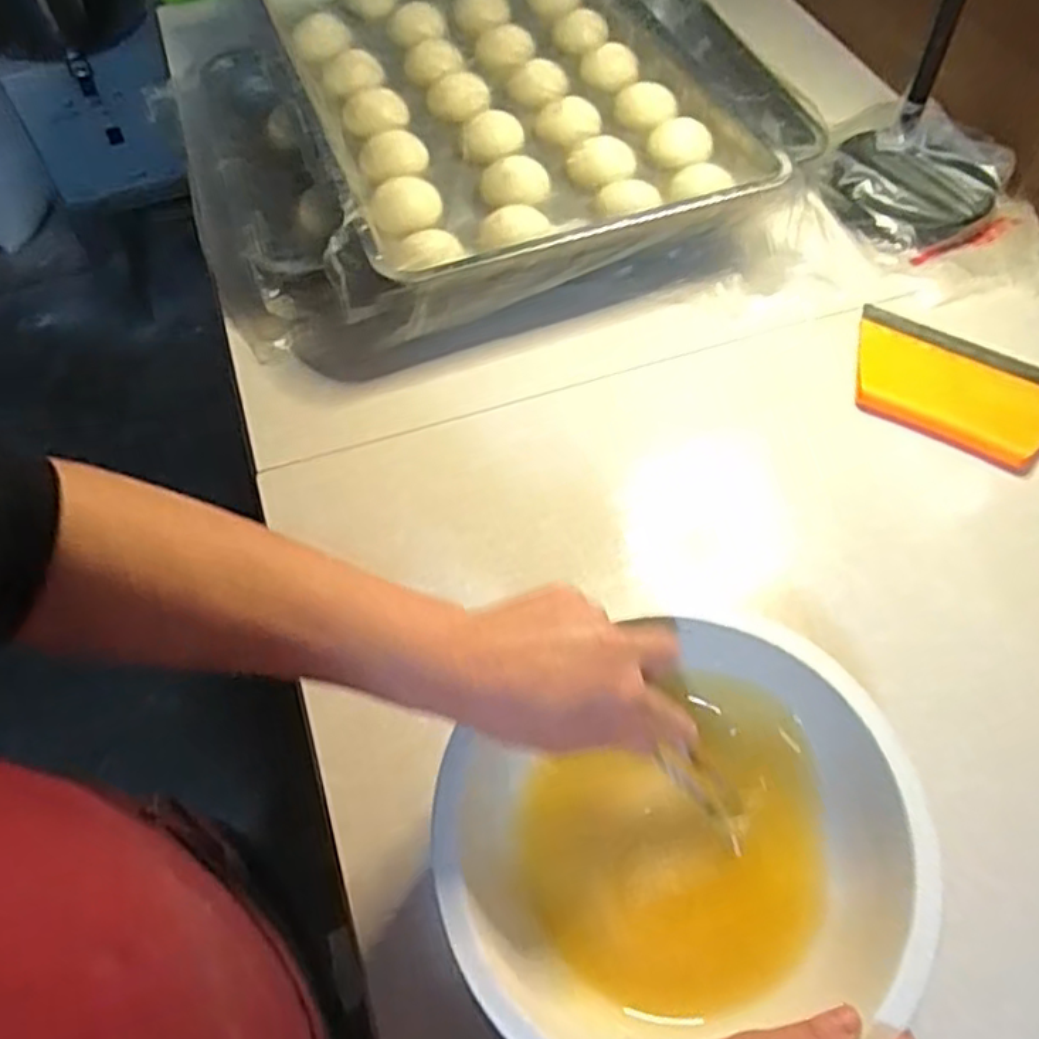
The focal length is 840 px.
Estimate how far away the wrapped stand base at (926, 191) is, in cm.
84.6
